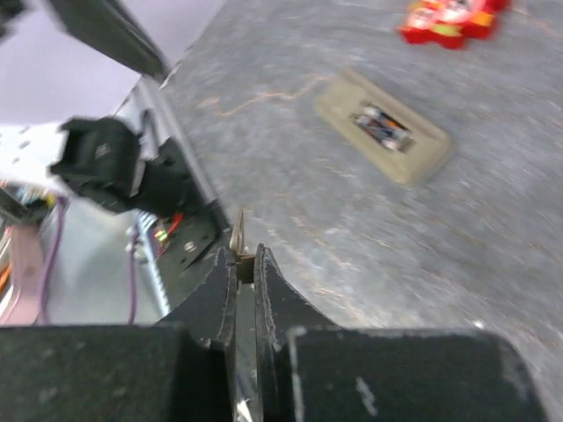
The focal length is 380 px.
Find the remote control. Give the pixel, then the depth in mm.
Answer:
[383, 127], 307 mm

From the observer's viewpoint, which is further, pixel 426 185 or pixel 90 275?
pixel 90 275

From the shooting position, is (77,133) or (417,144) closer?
(417,144)

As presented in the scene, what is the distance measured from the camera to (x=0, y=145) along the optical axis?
35.0 cm

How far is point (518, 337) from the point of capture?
233 millimetres

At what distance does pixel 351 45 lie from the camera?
0.382 m

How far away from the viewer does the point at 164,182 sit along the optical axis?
1.406 feet

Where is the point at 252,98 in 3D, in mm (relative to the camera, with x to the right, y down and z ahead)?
(-35, -133, 450)

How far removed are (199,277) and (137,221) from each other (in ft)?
0.558

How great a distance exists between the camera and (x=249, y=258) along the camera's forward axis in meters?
0.128

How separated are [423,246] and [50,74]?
2.036 feet

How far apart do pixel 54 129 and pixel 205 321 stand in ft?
1.219

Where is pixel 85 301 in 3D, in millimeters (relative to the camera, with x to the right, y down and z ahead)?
(-293, 136, 545)

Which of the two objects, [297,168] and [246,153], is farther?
[246,153]

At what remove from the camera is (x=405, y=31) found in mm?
326

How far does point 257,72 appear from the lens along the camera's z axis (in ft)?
1.513

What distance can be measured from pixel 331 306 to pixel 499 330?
116 millimetres

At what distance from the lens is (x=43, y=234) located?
72.6 cm

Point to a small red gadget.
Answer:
(452,18)
